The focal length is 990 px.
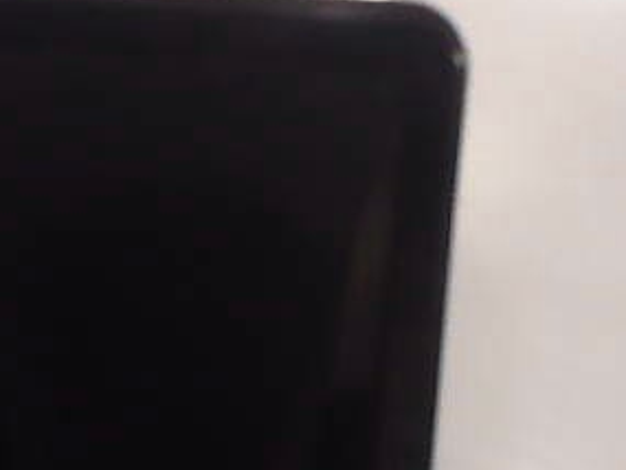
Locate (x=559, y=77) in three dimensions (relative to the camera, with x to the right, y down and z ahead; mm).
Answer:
(34, -22, 143)

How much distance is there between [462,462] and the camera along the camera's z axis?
15.0cm

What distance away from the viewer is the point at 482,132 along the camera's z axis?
0.140 meters

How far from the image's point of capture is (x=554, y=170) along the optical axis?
146mm

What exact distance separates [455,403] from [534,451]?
18 millimetres

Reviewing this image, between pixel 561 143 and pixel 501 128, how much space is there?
1.1 centimetres

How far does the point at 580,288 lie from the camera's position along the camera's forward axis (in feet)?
0.502

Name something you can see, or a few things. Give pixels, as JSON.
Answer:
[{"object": "black magnetic eraser", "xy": [159, 394]}]

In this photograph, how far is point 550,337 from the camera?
15.2cm

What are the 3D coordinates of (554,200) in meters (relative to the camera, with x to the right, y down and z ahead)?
(0.035, -0.005, 0.147)

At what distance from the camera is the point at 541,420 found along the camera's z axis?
15.5 centimetres

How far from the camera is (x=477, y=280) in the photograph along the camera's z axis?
14.4 cm

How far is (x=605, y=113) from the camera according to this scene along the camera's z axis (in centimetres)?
14.8
